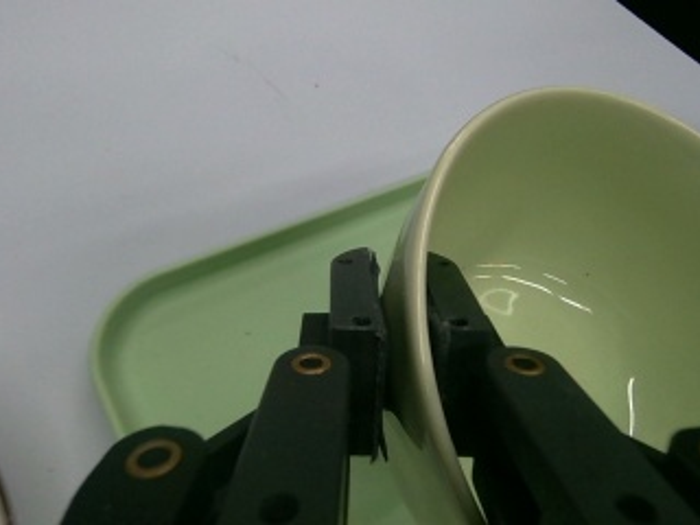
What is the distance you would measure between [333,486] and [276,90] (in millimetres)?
265

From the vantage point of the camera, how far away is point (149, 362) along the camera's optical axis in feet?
0.57

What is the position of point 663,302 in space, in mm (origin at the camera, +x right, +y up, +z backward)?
(82, -11, -125)

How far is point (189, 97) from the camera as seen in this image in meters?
0.26

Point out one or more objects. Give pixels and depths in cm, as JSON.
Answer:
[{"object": "bowl", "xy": [631, 318], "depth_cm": 13.1}]

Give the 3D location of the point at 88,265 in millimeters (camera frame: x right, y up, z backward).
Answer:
(-106, -1, -189)

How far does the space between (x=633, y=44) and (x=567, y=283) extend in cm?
42.5

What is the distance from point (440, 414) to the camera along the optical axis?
6.7 cm

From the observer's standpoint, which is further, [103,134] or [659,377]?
[103,134]

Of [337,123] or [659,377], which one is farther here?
[337,123]

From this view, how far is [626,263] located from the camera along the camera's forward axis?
128 millimetres

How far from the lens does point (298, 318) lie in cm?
19.8

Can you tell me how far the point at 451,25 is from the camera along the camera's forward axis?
378mm

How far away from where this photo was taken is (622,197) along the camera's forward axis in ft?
0.39

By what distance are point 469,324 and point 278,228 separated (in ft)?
0.49

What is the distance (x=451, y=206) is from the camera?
0.375 feet

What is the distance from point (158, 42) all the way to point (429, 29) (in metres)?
0.20

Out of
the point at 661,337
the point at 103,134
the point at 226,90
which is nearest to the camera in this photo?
the point at 661,337
